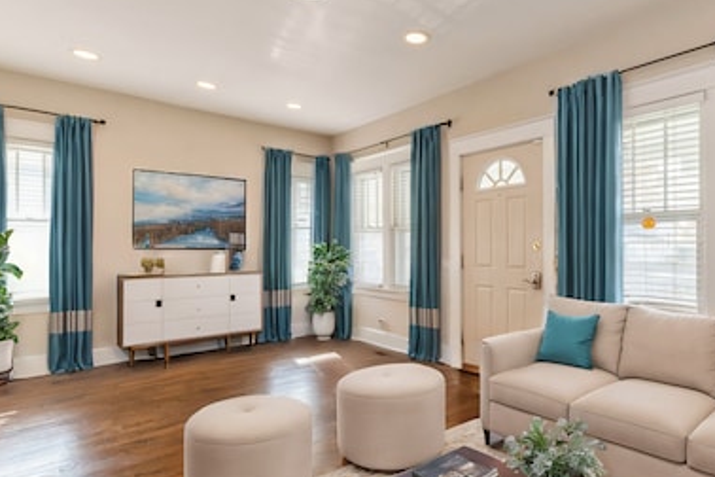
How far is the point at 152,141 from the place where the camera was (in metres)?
5.76

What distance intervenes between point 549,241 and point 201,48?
10.5ft

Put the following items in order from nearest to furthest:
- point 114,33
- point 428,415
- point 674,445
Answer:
1. point 674,445
2. point 428,415
3. point 114,33

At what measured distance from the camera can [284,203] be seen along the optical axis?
6431 millimetres

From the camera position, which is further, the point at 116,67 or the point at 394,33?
the point at 116,67

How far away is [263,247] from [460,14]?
401 centimetres

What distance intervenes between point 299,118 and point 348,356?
2928 mm

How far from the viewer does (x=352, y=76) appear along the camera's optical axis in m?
4.54

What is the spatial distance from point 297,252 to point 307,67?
2935 millimetres

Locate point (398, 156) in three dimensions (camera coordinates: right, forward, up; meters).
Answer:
(0.53, 5.70, 0.97)

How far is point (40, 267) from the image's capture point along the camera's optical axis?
533cm

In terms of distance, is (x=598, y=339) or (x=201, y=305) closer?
(x=598, y=339)

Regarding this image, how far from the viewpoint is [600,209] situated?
324cm

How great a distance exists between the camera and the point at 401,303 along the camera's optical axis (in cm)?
567

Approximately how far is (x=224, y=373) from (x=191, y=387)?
0.43 m

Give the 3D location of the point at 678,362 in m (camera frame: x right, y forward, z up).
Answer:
(1.78, 2.42, -0.69)

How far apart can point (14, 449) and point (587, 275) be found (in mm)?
3866

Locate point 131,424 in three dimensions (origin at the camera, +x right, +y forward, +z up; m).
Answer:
(-1.50, 3.61, -1.28)

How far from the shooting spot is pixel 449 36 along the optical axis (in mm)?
3562

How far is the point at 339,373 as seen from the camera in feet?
15.4

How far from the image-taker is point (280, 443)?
7.39 ft

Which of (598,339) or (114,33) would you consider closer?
(598,339)

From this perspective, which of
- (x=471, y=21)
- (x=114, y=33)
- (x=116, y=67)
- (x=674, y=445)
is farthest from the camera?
(x=116, y=67)
